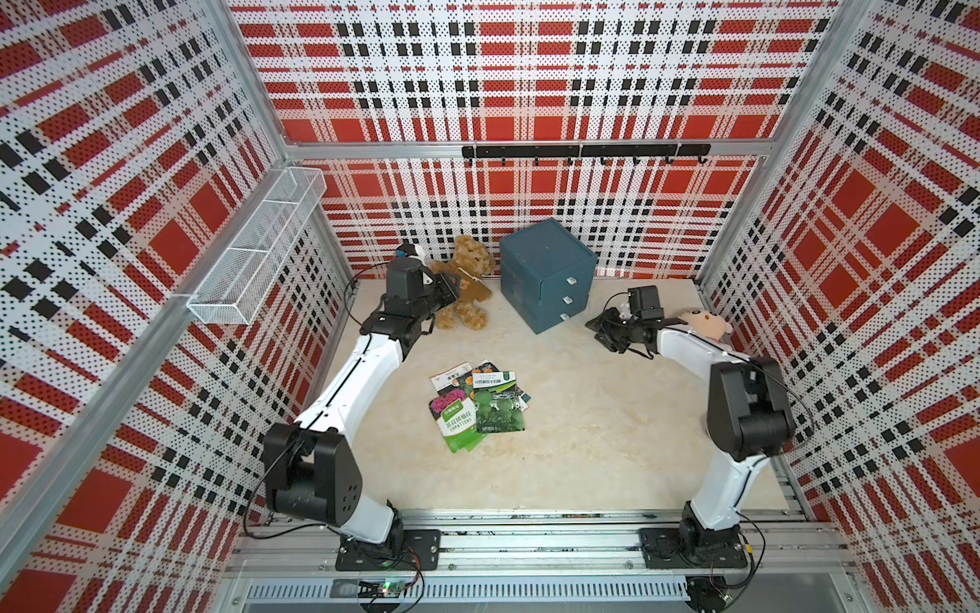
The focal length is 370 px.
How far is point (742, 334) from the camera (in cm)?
109.0
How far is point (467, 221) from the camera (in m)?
1.124
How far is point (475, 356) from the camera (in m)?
1.055
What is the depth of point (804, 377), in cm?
85.6
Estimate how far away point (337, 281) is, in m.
1.220
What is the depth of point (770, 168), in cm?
93.3
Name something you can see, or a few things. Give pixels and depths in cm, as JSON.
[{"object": "black hook rail", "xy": [702, 151], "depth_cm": 90.9}]
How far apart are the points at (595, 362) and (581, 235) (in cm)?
40.5
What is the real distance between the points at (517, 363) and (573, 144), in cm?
58.3
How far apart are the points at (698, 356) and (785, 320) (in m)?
0.484
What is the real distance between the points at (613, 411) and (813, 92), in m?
0.840
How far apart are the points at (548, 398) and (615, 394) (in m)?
0.175
